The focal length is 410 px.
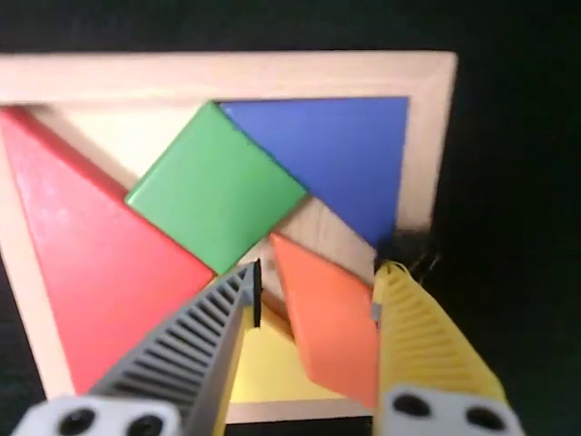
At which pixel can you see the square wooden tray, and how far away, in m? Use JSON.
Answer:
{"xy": [435, 136], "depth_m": 0.110}

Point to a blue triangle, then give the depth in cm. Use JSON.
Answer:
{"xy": [349, 150], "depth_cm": 11.1}

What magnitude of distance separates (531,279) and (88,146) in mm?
139

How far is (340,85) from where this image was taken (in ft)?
0.341

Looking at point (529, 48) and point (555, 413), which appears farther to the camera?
point (555, 413)

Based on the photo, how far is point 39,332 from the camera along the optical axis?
0.129 meters

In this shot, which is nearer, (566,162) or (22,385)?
(566,162)

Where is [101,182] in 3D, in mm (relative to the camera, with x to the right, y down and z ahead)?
(-48, -8, 110)

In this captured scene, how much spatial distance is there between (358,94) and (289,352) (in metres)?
0.084

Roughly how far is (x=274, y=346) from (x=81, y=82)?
0.095 metres

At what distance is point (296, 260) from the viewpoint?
0.401 feet

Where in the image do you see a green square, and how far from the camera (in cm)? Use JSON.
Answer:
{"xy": [213, 186], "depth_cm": 11.1}

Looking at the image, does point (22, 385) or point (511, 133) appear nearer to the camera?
point (511, 133)

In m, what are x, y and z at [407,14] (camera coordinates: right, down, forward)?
(0.030, -0.047, 0.099)

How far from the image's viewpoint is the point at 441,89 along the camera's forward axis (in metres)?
0.105

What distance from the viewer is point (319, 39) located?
0.331ft

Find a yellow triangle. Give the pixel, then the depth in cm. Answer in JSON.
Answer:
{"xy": [264, 368], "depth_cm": 13.9}

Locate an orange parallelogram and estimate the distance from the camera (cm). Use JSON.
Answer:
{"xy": [331, 318], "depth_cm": 13.0}

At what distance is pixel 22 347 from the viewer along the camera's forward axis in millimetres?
133

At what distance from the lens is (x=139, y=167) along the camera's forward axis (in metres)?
0.113

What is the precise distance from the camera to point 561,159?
0.383 ft

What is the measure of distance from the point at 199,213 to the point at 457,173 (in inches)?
2.88

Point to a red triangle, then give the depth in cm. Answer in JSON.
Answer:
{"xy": [86, 273], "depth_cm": 11.8}
